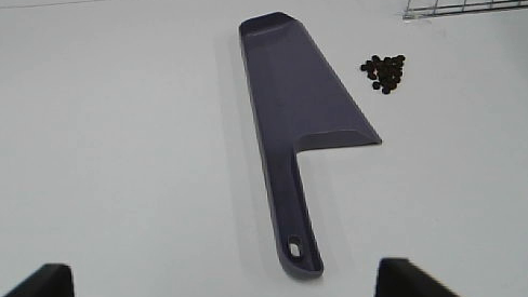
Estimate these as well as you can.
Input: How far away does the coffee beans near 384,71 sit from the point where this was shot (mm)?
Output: Somewhere near 566mm.
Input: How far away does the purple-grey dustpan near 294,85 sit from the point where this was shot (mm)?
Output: Somewhere near 551mm.
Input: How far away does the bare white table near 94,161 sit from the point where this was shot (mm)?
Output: Somewhere near 491mm.
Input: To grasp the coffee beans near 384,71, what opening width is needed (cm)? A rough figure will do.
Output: Roughly 4cm.
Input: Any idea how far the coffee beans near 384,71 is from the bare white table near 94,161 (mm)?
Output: Around 313mm.
